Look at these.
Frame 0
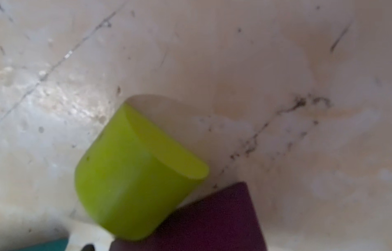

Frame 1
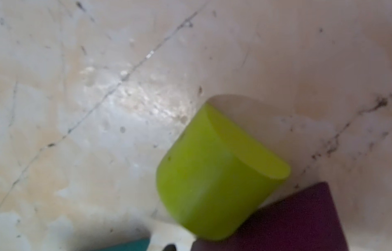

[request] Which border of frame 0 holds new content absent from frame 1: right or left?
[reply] Right.
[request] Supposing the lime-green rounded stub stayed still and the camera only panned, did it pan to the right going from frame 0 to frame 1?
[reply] No.
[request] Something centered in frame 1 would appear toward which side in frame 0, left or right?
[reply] Left.
